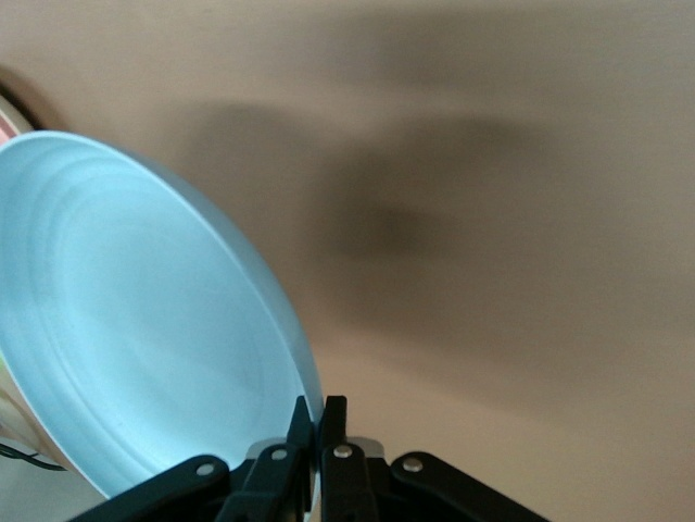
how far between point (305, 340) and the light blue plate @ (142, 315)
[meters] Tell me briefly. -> Straight-line distance, point (305, 340) to the light blue plate @ (142, 315): 0.084 m.
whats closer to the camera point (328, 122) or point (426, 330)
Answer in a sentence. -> Between point (328, 122) and point (426, 330), the one that comes first in depth is point (328, 122).
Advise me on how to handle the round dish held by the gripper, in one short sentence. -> Keep a steady grip on its rim and move it slowly so it doesn't slip or swing.
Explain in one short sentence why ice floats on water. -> Ice floats because water expands as it freezes, making ice less dense than liquid water.
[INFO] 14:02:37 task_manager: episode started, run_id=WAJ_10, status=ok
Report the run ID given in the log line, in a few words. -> The run ID is WAJ_10.
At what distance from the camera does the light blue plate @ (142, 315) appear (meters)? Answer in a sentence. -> Judging by eye, the light blue plate @ (142, 315) is 0.180 m from the camera.
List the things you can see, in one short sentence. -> I can see a light blue round dish, black gripper fingers, a plain beige surface with shadows, a bit of black cable and some partly hidden items at the left edge.
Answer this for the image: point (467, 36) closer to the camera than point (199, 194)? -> No
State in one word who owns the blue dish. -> Unknown
